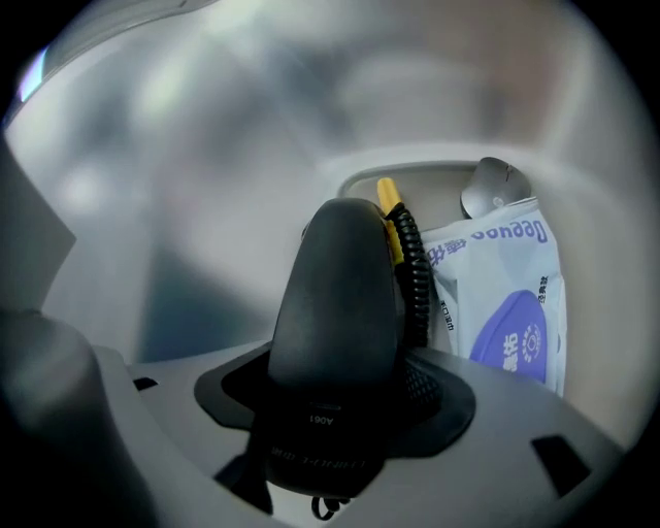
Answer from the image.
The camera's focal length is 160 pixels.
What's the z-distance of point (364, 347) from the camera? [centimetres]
Roughly 7.8 centimetres
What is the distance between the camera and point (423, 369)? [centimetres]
Roughly 6.7 centimetres
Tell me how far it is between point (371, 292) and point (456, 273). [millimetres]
Roughly 53 millimetres
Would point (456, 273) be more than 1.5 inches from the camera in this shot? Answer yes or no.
Yes
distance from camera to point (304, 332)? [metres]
Roughly 0.083 metres
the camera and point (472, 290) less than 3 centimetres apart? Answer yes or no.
No
